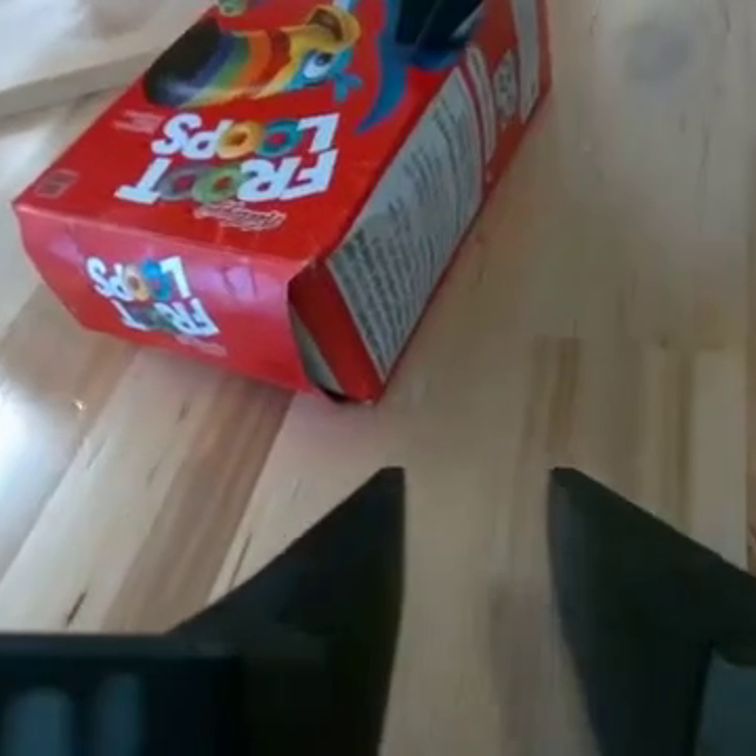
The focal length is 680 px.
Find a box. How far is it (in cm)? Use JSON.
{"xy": [244, 221], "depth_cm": 11.8}
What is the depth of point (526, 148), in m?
0.177
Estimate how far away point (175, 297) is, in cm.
12.6
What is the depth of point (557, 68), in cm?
19.7
